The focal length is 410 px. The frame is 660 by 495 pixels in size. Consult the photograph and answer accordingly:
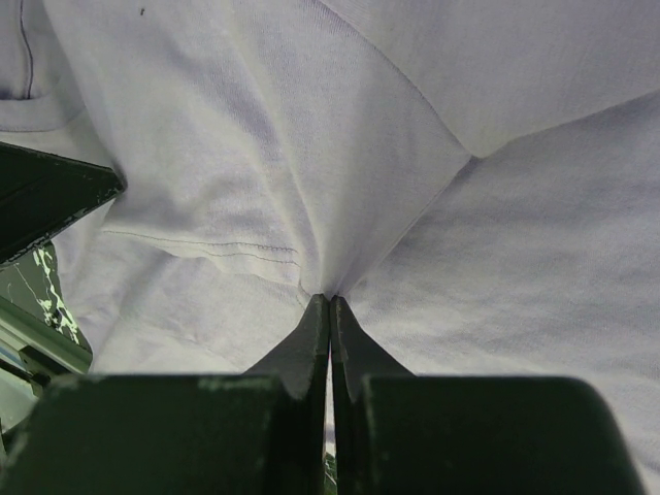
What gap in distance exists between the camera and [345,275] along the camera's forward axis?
0.174 meters

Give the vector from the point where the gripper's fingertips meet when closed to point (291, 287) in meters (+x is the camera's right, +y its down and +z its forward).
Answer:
(-0.019, -0.002, 0.051)

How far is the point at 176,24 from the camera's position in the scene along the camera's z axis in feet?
0.532

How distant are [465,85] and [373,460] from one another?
12.3 cm

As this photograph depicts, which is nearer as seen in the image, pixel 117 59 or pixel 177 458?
pixel 177 458

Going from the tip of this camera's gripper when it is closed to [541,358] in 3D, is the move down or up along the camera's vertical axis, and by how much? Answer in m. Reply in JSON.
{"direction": "down", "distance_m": 0.022}

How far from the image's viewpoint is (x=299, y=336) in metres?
0.102

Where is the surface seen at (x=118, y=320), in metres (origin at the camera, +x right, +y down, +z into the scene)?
(-0.149, 0.047, 0.276)

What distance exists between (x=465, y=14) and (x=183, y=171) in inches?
5.48

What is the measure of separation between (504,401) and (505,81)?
115mm

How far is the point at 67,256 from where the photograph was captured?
11.21 inches

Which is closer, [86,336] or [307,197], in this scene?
[307,197]

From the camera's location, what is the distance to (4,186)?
0.178 metres

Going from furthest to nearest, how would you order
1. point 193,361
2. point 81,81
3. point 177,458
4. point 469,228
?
1. point 193,361
2. point 81,81
3. point 469,228
4. point 177,458

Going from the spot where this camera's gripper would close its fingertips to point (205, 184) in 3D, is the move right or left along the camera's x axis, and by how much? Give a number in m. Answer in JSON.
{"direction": "left", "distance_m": 0.059}

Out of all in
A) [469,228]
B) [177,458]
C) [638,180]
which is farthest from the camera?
[469,228]

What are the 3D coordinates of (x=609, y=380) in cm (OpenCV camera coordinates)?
(10.1, 4.7, 14.6)

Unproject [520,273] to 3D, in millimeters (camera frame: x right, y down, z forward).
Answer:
(67, 8, 145)

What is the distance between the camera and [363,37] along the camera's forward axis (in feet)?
0.437

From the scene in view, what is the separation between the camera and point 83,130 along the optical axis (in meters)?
0.226

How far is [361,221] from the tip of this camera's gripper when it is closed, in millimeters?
36

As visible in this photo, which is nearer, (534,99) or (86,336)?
(534,99)

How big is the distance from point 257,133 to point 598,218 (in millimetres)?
128

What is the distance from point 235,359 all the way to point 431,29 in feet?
0.687

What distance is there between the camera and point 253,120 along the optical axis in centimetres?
16.5

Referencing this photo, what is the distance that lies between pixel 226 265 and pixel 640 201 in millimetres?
173

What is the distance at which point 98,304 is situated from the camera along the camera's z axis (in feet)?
0.946
